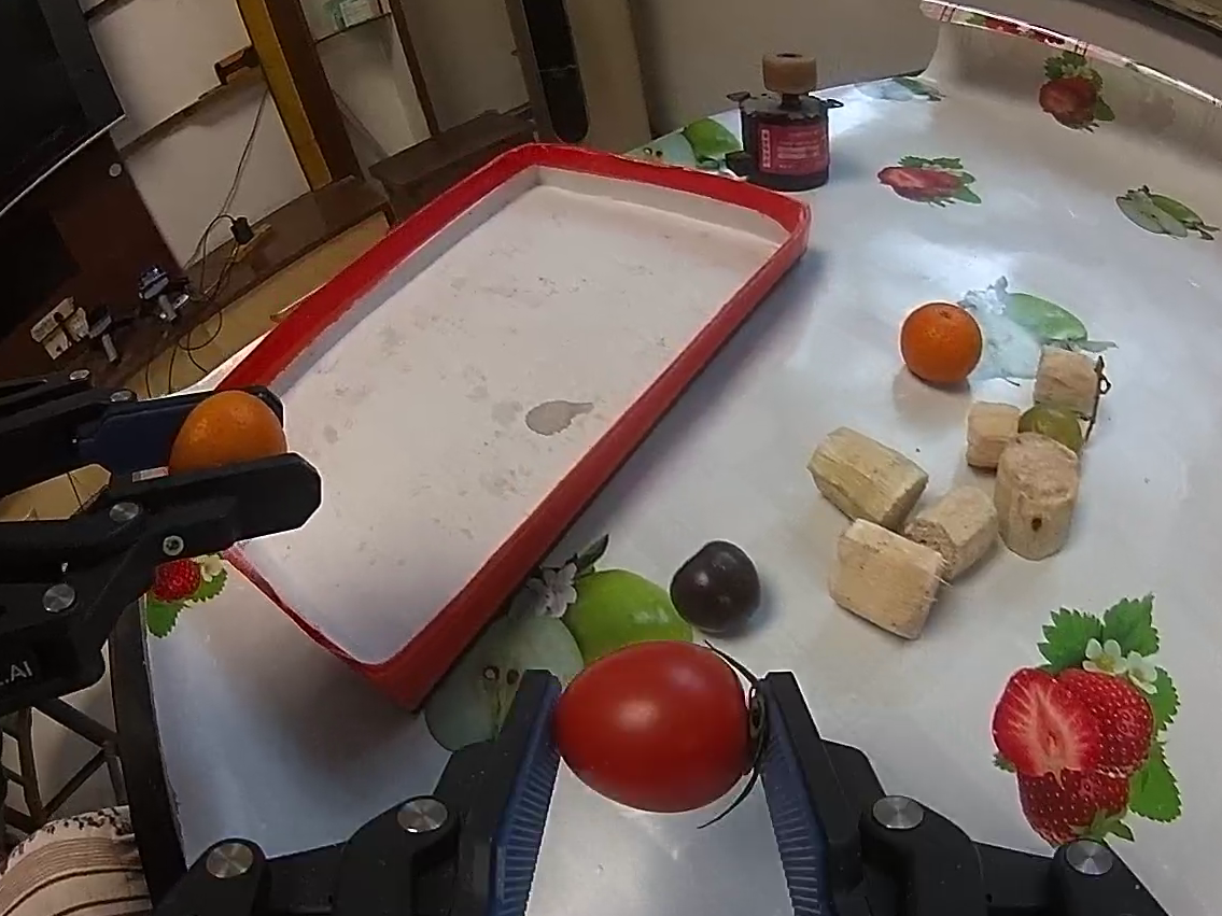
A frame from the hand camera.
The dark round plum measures 0.027 metres across.
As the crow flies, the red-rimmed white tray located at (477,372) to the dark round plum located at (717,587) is 0.168 metres.
